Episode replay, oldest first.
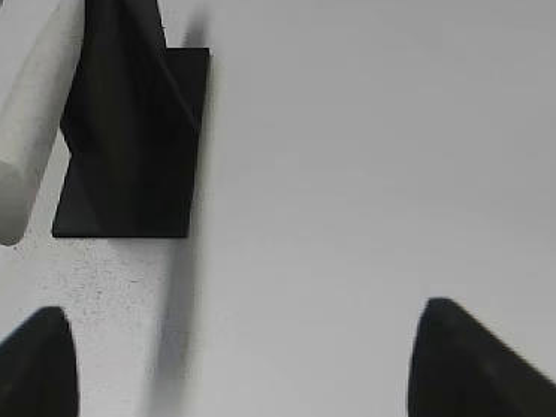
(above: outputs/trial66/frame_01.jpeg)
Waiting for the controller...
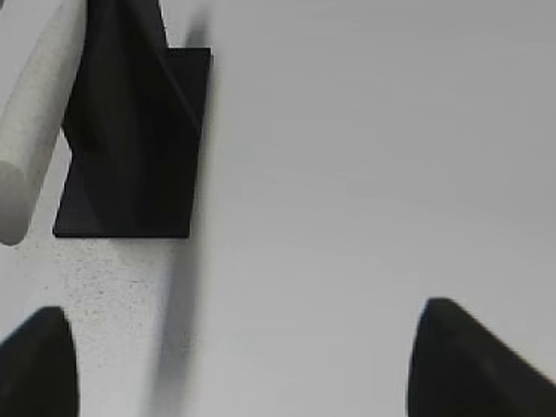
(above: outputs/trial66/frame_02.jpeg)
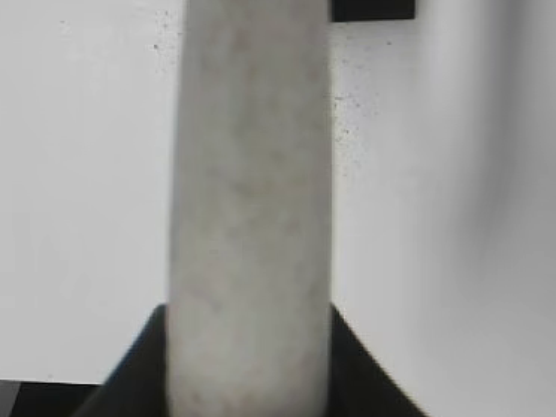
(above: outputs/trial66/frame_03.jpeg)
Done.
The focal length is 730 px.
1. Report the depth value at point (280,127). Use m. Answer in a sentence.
From the look of it, point (280,127) is 0.083 meters from the camera.
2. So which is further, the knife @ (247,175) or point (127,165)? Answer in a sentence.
In terms of distance to the camera, between the knife @ (247,175) and point (127,165) the larger belongs to point (127,165).
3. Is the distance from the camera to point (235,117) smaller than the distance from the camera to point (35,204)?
yes
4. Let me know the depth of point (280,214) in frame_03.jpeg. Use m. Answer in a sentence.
Point (280,214) in frame_03.jpeg sits 0.084 meters from the camera.
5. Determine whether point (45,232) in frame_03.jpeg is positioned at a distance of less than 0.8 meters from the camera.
yes
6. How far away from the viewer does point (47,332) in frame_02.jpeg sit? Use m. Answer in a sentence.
Looking through the camera, point (47,332) in frame_02.jpeg is about 0.102 meters away.
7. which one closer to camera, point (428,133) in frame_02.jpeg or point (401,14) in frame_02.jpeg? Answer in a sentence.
Comparing point (428,133) in frame_02.jpeg with point (401,14) in frame_02.jpeg, the nearer to the camera is point (428,133) in frame_02.jpeg.
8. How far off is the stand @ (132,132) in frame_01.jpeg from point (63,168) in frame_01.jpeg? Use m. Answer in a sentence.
In the real scene, point (63,168) in frame_01.jpeg and the stand @ (132,132) in frame_01.jpeg are separated by 0.071 meters, point to point.
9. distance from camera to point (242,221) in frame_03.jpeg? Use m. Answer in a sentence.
The camera sees point (242,221) in frame_03.jpeg at a depth of 0.083 meters.
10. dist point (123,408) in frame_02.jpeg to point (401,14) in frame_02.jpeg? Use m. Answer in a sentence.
The direct distance between point (123,408) in frame_02.jpeg and point (401,14) in frame_02.jpeg works out to 0.330 meters.
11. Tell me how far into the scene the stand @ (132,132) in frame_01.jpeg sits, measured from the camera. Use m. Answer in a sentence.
Relative to the camera, the stand @ (132,132) in frame_01.jpeg sits at a depth of 0.406 meters.
